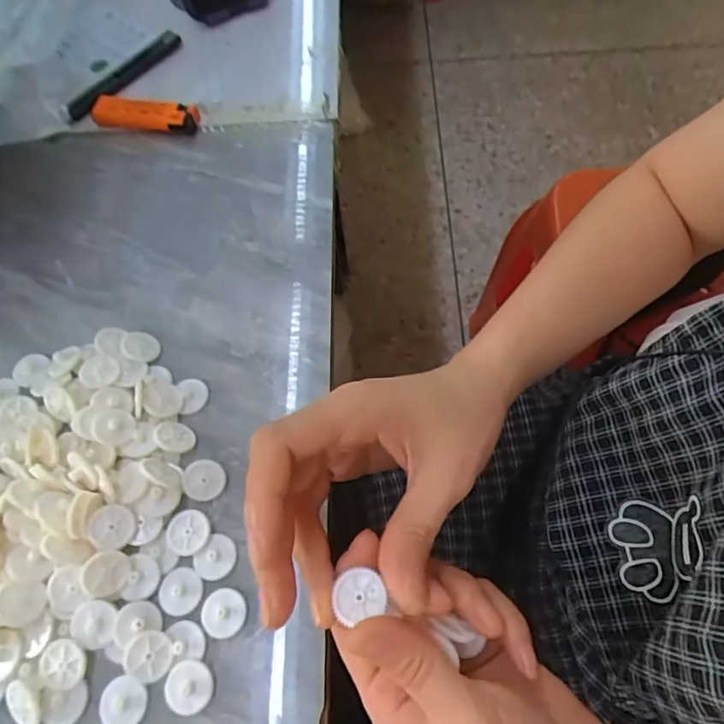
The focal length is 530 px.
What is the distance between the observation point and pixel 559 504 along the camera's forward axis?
28.9cm

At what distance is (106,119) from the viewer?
16.66 inches

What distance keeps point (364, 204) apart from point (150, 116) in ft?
3.407

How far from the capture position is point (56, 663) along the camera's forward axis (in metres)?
0.248

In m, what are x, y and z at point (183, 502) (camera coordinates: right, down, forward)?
(-0.094, 0.074, 0.280)

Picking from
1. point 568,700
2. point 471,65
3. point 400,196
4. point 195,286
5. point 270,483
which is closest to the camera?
point 270,483

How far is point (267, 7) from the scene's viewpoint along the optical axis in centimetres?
49.4

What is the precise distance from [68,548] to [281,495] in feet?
0.457

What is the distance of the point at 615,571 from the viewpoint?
0.888 ft

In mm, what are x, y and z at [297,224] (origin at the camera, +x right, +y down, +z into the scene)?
(-44, -94, 367)

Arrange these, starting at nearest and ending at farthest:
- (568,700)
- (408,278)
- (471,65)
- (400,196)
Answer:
(568,700) < (408,278) < (400,196) < (471,65)

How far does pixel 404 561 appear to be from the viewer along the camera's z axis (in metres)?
0.200

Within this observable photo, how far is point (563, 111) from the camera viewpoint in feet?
5.113

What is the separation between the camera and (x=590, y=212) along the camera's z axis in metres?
0.343

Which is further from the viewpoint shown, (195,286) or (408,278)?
(408,278)

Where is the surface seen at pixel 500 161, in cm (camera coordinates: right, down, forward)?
(38.8, -56.4, 150.2)

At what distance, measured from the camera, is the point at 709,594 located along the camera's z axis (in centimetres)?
18.2

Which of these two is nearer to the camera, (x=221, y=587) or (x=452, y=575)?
(x=452, y=575)

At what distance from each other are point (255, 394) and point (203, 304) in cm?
7.7

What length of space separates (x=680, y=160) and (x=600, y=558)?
0.234 m

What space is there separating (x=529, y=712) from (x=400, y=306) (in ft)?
3.549

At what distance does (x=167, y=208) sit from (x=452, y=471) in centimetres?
28.8

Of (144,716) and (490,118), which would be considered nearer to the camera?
(144,716)
